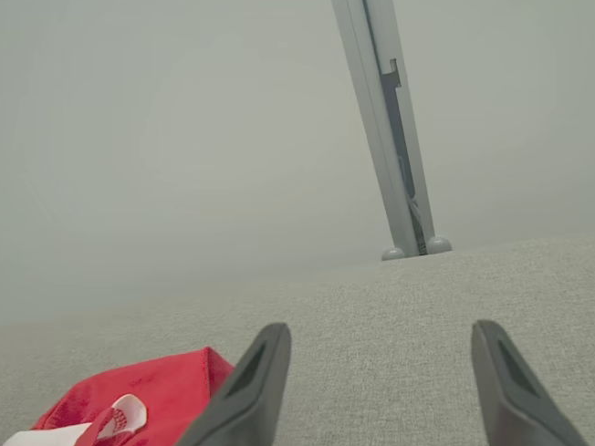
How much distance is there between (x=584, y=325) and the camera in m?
0.24

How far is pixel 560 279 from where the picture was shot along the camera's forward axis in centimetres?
29.2

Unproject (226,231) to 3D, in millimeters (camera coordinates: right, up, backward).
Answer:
(-116, -16, -783)

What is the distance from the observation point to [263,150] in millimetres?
709

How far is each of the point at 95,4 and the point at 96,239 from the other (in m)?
0.37

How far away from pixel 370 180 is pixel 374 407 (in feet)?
1.59

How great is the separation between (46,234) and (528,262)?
0.83 meters

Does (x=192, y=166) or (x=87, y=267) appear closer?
(x=192, y=166)

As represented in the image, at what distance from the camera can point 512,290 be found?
296 mm

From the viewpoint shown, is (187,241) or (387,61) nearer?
(387,61)

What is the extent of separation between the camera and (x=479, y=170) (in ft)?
2.10

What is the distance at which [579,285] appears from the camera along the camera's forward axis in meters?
0.28

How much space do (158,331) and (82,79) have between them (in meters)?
0.48

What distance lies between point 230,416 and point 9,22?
32.01 inches

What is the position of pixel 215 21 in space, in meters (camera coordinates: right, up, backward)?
(-0.102, 0.258, -0.655)

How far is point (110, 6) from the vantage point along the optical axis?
0.68 m

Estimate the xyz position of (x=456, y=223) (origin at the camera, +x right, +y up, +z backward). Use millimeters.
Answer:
(246, 1, -683)

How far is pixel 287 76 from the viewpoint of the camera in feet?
2.15

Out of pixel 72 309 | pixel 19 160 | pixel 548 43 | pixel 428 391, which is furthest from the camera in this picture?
pixel 72 309

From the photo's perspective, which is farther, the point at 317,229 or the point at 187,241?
the point at 187,241

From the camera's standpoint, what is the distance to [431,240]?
0.71 metres

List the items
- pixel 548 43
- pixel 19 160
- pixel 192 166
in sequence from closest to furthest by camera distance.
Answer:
pixel 548 43
pixel 192 166
pixel 19 160

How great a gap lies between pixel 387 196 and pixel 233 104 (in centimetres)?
25.5
